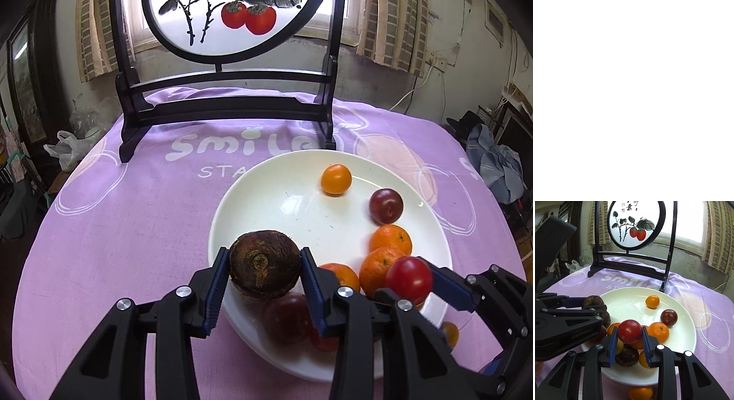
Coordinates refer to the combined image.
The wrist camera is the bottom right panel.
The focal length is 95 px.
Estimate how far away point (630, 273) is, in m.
0.419
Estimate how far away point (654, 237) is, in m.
0.228
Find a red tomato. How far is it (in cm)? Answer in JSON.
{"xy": [629, 331], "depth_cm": 10.1}
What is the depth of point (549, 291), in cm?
30.1
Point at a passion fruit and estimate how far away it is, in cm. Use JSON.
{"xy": [592, 301], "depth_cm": 15.3}
